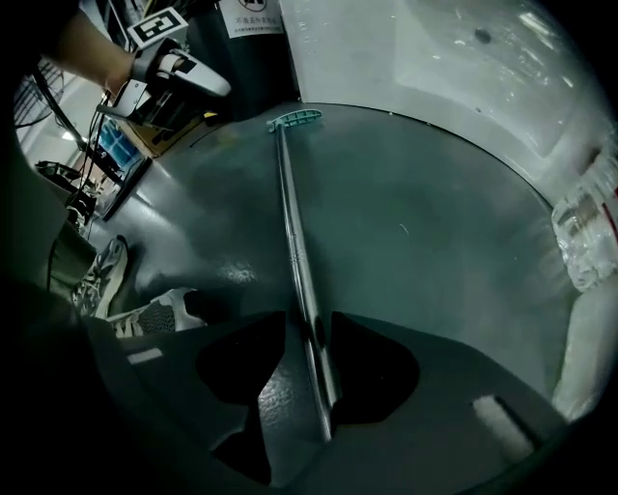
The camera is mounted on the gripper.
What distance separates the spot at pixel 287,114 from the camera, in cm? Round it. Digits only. 26
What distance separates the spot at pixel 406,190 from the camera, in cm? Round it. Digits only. 16
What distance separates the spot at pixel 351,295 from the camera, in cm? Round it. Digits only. 12
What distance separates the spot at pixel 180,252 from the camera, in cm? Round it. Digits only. 17
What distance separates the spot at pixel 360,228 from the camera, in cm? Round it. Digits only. 15
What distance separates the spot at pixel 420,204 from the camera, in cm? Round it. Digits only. 15
